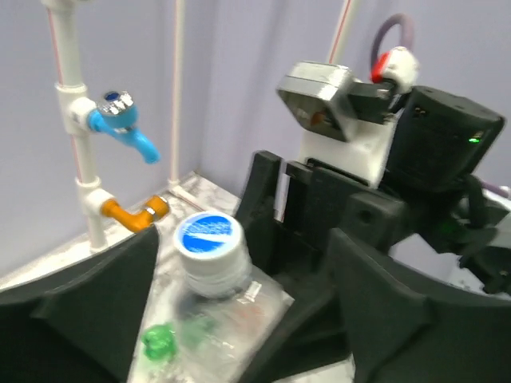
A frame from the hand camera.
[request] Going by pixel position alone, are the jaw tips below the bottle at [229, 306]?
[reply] no
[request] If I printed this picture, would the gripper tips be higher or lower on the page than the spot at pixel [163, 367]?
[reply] higher
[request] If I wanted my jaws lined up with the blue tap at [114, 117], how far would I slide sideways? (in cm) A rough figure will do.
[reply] 15cm to the left
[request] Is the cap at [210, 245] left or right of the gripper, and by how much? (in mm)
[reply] 14mm to the left
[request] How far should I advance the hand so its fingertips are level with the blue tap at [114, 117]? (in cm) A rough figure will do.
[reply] 20cm
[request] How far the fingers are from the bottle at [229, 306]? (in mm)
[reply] 38mm
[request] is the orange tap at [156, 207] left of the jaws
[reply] yes
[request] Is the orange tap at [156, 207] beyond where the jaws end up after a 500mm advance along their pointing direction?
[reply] no
